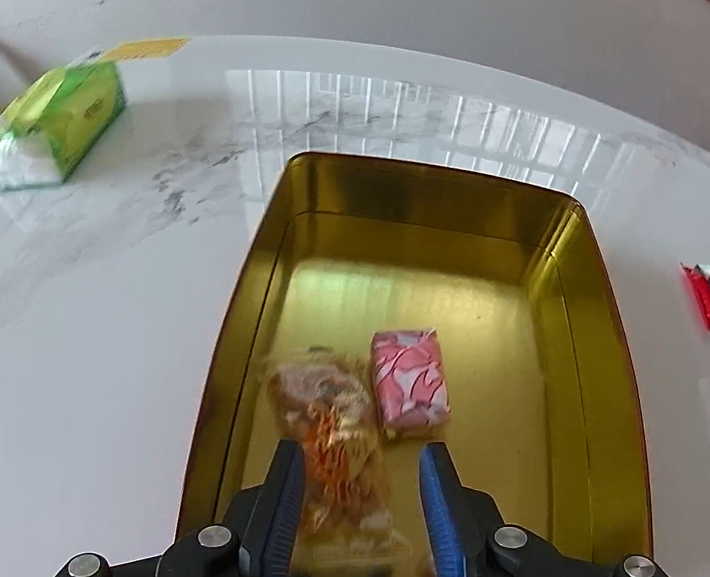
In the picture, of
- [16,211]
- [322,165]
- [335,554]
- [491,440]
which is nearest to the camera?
[335,554]

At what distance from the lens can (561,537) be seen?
0.163 metres

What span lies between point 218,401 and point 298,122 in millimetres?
270

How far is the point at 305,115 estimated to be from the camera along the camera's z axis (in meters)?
0.366

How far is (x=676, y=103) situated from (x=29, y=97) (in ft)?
4.449

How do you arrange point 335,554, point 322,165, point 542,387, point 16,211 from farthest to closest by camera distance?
1. point 16,211
2. point 322,165
3. point 542,387
4. point 335,554

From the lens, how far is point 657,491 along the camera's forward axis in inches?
6.96

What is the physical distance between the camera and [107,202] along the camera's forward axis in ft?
0.945

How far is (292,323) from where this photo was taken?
229mm

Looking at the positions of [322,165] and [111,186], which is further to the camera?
[111,186]

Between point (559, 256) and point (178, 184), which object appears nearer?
point (559, 256)

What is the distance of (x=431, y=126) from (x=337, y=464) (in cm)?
30.6

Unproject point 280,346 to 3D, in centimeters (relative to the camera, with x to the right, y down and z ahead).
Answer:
(-3.8, 2.9, 21.9)

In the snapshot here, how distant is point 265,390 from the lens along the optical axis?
0.657ft

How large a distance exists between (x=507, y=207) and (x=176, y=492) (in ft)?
0.776

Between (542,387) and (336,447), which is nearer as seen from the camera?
(336,447)

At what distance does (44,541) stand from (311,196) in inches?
9.45

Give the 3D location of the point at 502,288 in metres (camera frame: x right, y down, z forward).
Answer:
(0.089, -0.001, 0.256)

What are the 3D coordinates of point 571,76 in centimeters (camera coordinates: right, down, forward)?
(54.9, -56.2, 94.1)

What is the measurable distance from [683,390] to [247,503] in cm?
26.8

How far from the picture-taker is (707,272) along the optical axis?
254 mm

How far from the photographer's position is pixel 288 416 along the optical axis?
17.0 centimetres

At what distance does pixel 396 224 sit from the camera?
269mm
